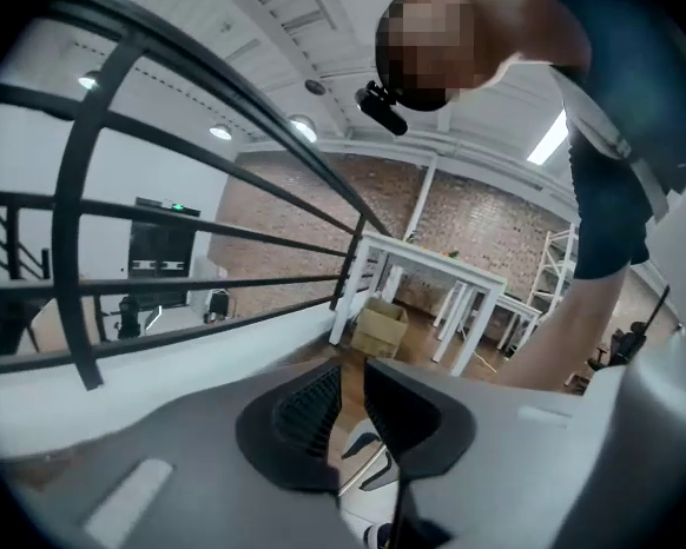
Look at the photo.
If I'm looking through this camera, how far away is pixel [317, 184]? 3205mm
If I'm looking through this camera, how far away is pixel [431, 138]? 1992mm
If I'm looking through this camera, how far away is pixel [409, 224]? 2510mm
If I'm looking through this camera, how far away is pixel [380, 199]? 2737mm
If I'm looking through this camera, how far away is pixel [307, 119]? 1788mm
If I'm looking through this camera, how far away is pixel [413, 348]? 1404mm
